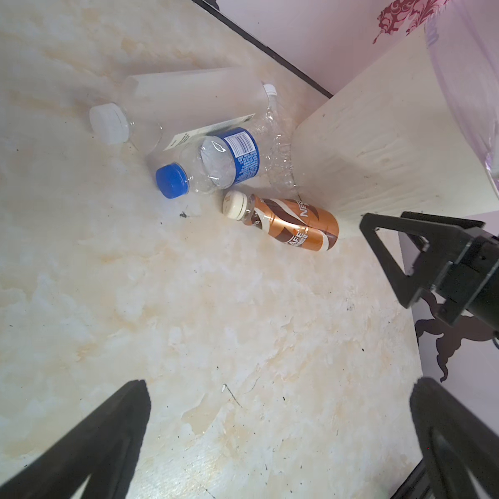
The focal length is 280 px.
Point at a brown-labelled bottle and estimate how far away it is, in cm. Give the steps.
Location: (294, 222)
Edge pixels: (274, 237), (287, 199)
Apparent size = √((287 - 274)² + (237 - 199)²) = 40 px
True size ≈ 4.9 cm
Distance = focal length · true size / apparent size = 280 · 4.9 / 40 = 34.3 cm
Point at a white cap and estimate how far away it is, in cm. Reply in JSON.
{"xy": [108, 120], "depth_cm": 23.4}
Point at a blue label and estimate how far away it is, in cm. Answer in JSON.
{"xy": [241, 144], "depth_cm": 31.5}
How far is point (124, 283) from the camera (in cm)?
25.4
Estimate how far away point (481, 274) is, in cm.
19.5
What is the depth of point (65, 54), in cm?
25.9
